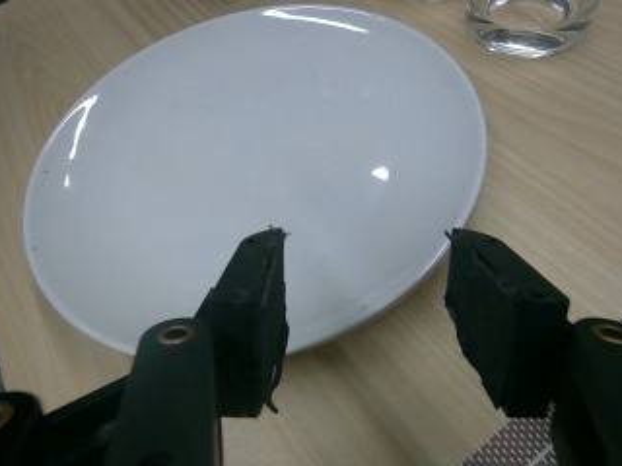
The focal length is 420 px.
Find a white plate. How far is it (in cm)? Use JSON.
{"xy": [292, 121], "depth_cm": 21.6}
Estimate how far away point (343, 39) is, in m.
0.227
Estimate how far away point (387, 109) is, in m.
0.205
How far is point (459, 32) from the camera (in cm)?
24.3
